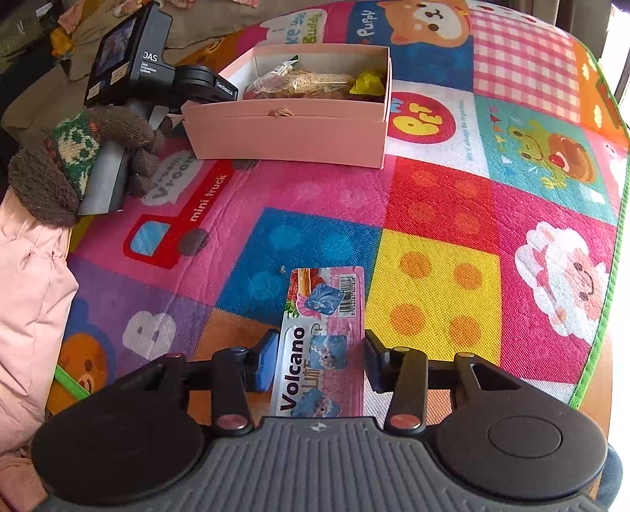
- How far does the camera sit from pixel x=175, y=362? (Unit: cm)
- 8.2 centimeters
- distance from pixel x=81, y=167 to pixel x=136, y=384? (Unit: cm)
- 20.1 centimeters
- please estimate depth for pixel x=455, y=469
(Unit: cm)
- 3.9 centimeters
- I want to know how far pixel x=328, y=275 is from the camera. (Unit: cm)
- 14.9 centimeters
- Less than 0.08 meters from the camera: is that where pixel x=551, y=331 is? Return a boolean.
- false
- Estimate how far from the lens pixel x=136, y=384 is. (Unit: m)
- 0.067 meters
